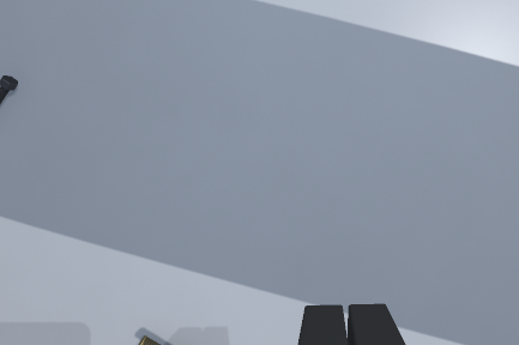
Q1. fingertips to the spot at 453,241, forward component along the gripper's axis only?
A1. 64 millimeters

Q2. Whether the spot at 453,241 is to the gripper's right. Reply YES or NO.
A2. YES

